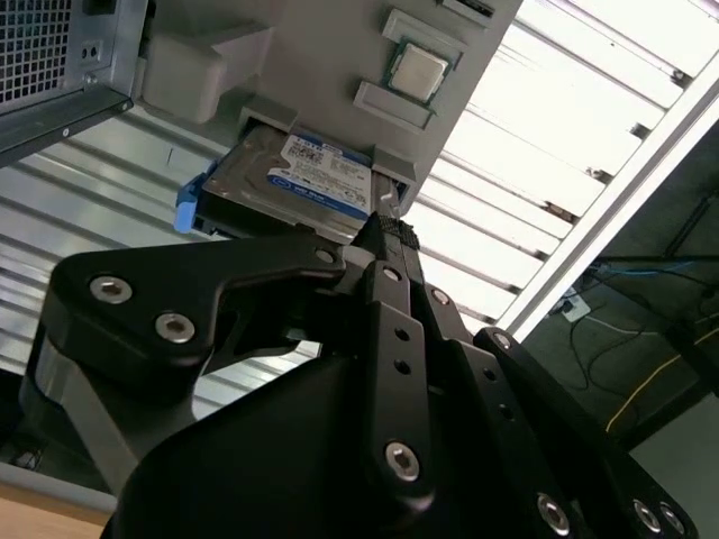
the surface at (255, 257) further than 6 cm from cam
yes
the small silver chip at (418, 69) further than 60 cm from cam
no
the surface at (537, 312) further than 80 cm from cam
no
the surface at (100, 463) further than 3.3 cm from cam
yes
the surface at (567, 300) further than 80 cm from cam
yes
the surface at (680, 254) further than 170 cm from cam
no
